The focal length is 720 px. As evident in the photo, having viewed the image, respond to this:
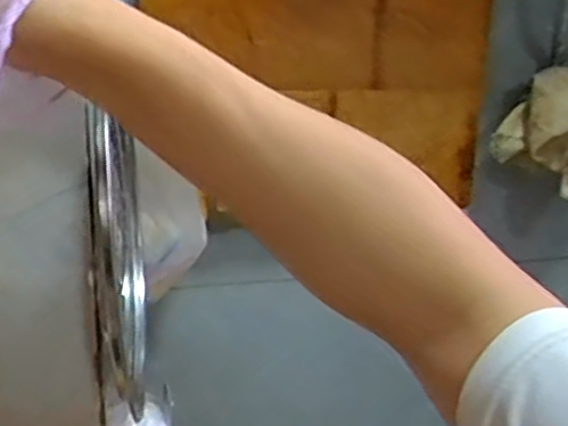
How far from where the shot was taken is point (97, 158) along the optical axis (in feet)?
1.302

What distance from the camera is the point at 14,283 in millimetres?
402

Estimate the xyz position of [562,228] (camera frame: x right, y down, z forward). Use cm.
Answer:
(39.0, 2.1, 99.7)

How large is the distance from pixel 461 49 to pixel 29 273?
1.848ft

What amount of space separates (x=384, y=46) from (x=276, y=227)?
514mm

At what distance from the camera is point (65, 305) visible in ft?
1.363

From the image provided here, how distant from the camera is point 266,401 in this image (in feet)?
3.178

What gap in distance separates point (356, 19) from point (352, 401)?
1.620ft

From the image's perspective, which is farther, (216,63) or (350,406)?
(350,406)

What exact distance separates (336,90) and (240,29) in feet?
0.417

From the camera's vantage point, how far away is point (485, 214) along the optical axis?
99.9 centimetres

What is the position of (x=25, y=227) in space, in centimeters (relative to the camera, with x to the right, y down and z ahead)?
(-13.9, 0.8, 39.6)

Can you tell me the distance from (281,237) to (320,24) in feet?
1.612

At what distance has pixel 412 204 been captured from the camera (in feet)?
1.122

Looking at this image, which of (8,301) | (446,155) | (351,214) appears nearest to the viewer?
(351,214)

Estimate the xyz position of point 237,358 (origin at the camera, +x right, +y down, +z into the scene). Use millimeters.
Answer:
(-60, 186, 932)

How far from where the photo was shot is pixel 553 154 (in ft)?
2.726

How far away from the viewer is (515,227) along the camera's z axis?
100.8 cm

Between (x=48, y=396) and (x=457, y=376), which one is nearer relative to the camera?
(x=457, y=376)

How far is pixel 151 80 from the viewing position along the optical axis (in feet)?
0.936

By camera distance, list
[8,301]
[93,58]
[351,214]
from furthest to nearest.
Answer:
[8,301], [351,214], [93,58]

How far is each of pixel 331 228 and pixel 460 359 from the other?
8.7cm

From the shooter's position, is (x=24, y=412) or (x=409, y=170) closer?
(x=409, y=170)
